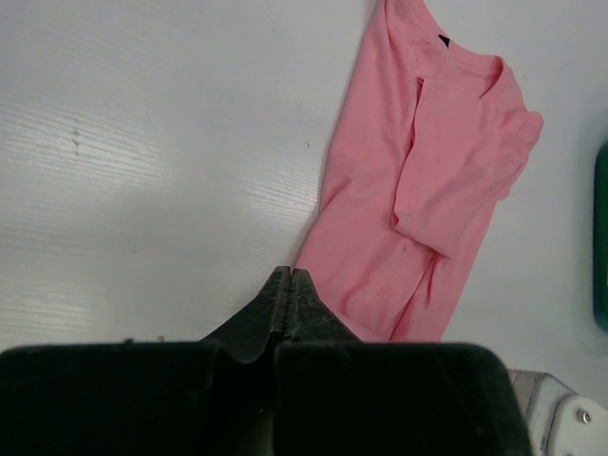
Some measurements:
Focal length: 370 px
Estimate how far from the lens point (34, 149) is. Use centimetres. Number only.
25.3
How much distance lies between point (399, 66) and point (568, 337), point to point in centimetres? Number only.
46.4
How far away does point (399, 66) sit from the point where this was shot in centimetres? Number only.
36.2
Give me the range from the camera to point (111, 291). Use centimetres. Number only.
28.1
